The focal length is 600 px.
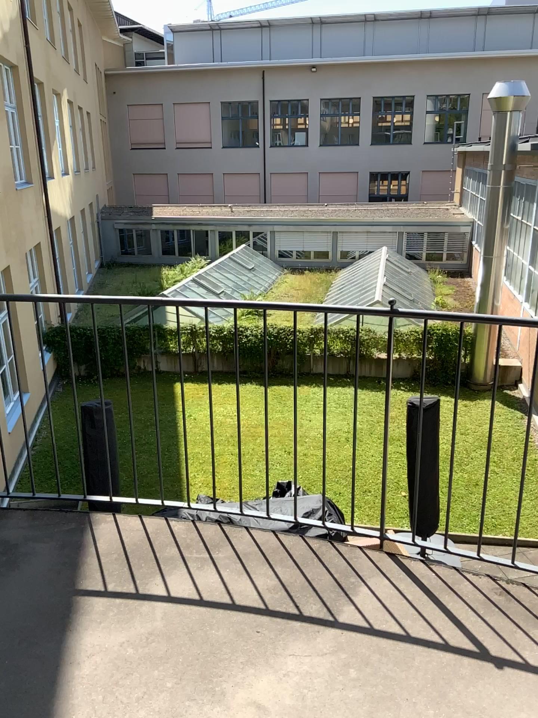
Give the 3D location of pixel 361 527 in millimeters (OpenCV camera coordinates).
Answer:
(402, 755, 2561)

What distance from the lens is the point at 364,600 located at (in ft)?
7.15

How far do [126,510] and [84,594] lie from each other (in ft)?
1.76

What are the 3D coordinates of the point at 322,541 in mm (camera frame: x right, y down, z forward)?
(228, 796, 2502)

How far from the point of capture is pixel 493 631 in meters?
2.02

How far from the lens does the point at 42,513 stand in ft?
9.03

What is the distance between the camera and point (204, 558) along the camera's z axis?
2.43 meters

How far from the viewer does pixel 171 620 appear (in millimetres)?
2117

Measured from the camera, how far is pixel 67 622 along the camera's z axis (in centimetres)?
211

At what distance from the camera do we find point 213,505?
276cm

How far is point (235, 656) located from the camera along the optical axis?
196 cm

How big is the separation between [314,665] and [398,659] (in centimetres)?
27

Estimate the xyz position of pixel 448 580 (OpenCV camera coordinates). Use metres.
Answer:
(0.69, 0.87, 2.27)

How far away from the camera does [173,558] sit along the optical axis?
2.43 m
